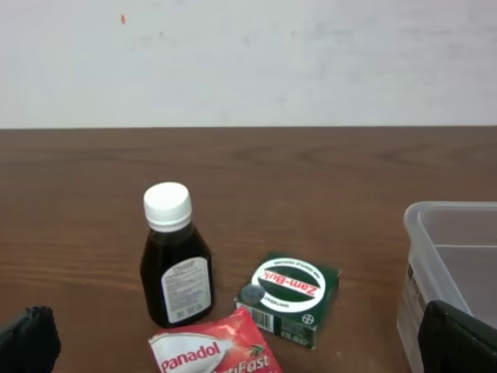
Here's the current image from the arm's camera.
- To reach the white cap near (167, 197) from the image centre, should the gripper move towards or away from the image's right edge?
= away from
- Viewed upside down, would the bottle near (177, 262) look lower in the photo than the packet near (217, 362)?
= yes
